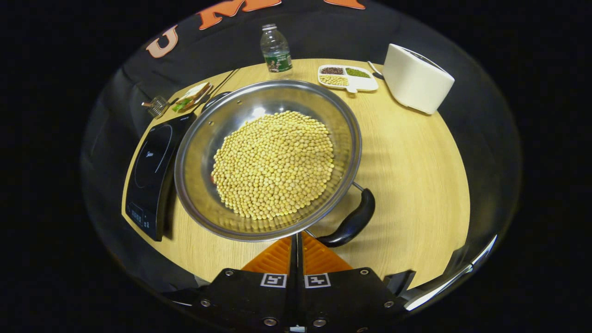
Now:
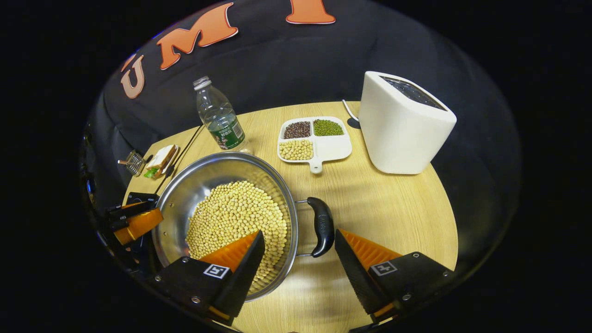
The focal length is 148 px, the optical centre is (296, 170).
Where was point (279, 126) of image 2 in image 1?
[315, 68]
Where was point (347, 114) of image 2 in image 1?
[372, 69]
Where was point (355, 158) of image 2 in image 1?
[381, 95]
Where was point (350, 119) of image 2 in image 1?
[375, 73]
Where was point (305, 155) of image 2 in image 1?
[342, 83]
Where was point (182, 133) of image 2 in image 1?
[214, 77]
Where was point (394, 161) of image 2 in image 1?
[411, 98]
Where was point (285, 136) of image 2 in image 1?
[322, 72]
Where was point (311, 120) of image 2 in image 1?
[343, 67]
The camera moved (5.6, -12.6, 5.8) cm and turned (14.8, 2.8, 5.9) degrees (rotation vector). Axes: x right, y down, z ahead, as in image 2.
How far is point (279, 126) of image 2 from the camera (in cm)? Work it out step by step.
Same point in image 1: (315, 68)
Lens distortion: too large to triangulate
Depth by eye ≈ 39.3 cm
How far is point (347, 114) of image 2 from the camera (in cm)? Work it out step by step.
Same point in image 1: (372, 69)
Lens distortion: too large to triangulate
Depth by eye ≈ 39.0 cm
